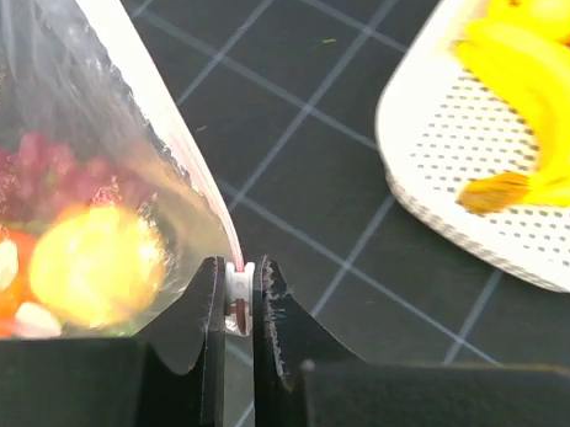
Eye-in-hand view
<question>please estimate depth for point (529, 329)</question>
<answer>Depth: 39.0 cm.</answer>
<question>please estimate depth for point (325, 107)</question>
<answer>Depth: 45.3 cm.</answer>
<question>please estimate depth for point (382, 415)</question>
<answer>Depth: 3.2 cm.</answer>
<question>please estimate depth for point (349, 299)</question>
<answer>Depth: 39.4 cm.</answer>
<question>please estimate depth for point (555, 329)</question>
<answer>Depth: 39.1 cm.</answer>
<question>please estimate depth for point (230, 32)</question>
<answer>Depth: 47.9 cm.</answer>
